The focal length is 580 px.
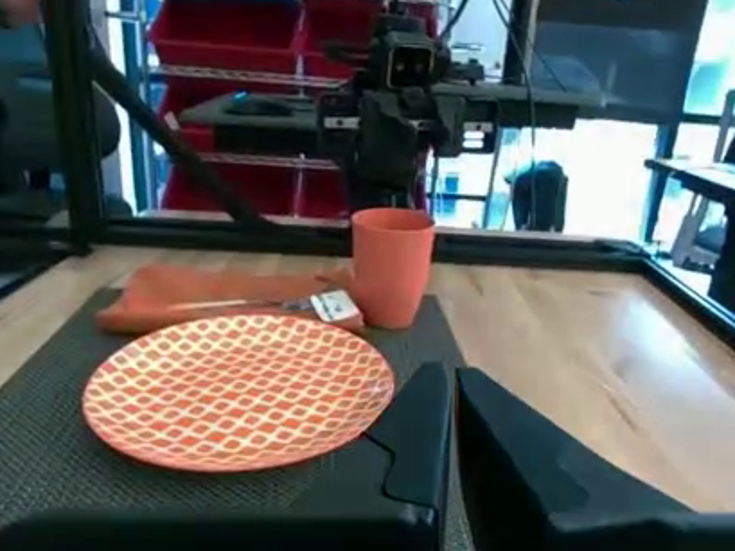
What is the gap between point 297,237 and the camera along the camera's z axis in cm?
76.6

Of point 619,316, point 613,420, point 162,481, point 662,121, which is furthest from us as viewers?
point 662,121

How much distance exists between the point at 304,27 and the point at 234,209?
1246 mm

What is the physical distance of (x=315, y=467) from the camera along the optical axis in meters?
0.357

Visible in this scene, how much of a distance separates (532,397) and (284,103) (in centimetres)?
76.4

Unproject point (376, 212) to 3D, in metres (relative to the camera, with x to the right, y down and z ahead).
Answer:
(0.009, -0.060, 0.557)

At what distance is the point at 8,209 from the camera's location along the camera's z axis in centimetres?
79.4

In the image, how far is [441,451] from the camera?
6.9 centimetres

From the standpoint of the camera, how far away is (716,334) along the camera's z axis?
1.907 feet

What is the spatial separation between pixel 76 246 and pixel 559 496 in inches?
30.84

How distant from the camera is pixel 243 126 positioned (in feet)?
3.149

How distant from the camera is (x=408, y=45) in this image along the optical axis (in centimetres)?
55.8

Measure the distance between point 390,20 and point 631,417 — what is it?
1.447 feet

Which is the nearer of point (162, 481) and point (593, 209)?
point (162, 481)

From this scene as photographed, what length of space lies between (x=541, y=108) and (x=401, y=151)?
608 millimetres

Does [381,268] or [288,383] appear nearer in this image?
[288,383]

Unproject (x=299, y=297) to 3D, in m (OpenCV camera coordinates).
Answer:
(-0.063, 0.020, 0.551)

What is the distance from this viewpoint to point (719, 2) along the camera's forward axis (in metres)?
2.680

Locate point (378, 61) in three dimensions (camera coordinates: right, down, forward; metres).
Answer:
(0.011, -0.208, 0.573)

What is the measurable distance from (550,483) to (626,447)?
1.255 feet

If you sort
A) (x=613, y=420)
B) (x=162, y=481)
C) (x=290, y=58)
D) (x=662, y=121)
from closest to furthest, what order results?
(x=162, y=481)
(x=613, y=420)
(x=290, y=58)
(x=662, y=121)

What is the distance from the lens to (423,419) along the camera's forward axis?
3.11 inches
